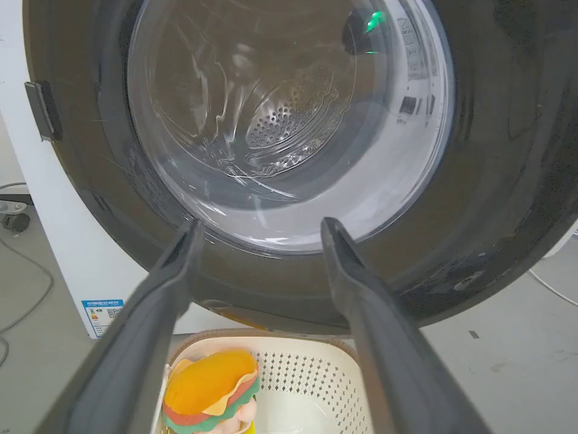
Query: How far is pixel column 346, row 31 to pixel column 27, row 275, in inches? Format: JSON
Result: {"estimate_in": 35.1}
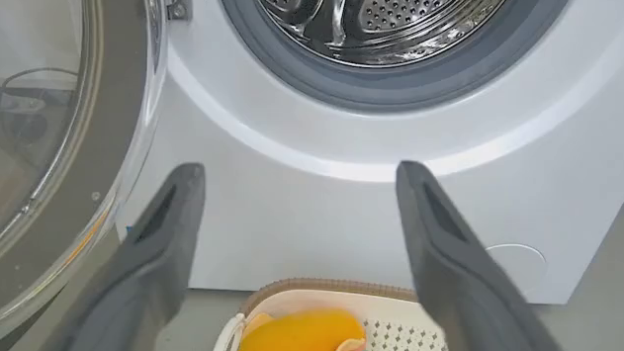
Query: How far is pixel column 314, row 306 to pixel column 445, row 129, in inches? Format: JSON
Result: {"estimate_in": 9.6}
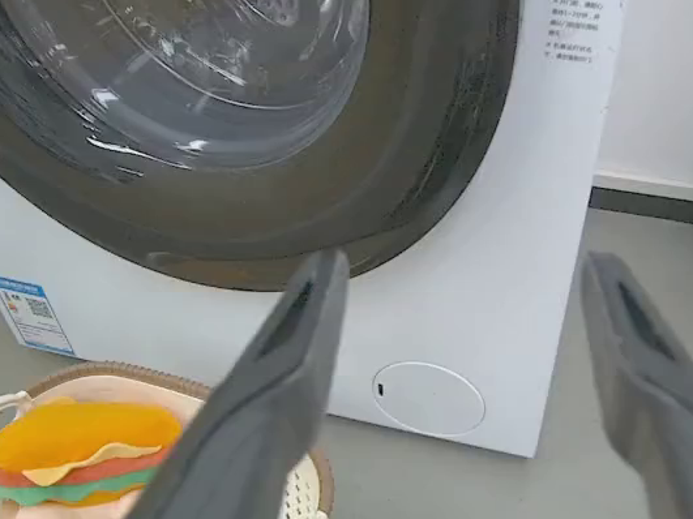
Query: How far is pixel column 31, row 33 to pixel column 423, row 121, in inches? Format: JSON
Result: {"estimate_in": 13.2}
